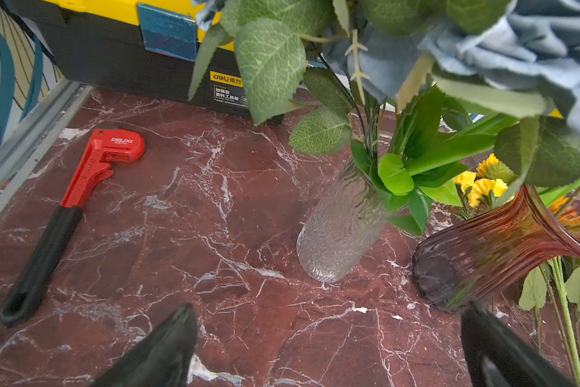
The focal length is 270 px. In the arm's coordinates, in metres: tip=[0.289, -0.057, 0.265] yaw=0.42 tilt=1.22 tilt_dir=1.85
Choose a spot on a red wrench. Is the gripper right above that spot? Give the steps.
Red wrench: pixel (115, 145)
Where the gripper would land: (241, 378)
Error right in the picture: about -0.212 m
Error up in the picture: about 0.222 m
Picture right, in the arm's axes = (cos(yaw), sin(yaw)) = (cos(0.42), sin(0.42)) = (0.913, 0.408)
Picture up, in the arm's axes = (-sin(yaw), cos(yaw)) = (-0.408, 0.913)
Move = error right * picture right + error up * picture up = -0.212 * (0.913, 0.408) + 0.222 * (-0.408, 0.913) = (-0.284, 0.116) m
New position = tip + move = (0.289, -0.057) + (-0.284, 0.116) = (0.005, 0.059) m
Length of the move = sqrt((-0.284)^2 + 0.116^2) = 0.307 m
Lined up (within 0.02 m)? 0.307 >= 0.02, so no
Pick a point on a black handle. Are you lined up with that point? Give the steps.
Black handle: pixel (24, 297)
Where the gripper would land: (241, 378)
Error right in the picture: about -0.212 m
Error up in the picture: about 0.051 m
Picture right, in the arm's axes = (cos(yaw), sin(yaw)) = (cos(0.42), sin(0.42)) = (0.913, 0.408)
Picture up, in the arm's axes = (-sin(yaw), cos(yaw)) = (-0.408, 0.913)
Move = error right * picture right + error up * picture up = -0.212 * (0.913, 0.408) + 0.051 * (-0.408, 0.913) = (-0.214, -0.040) m
New position = tip + move = (0.289, -0.057) + (-0.214, -0.040) = (0.075, -0.097) m
Length of the move = sqrt((-0.214)^2 + (-0.040)^2) = 0.218 m
Lined up (within 0.02 m)? 0.218 >= 0.02, so no
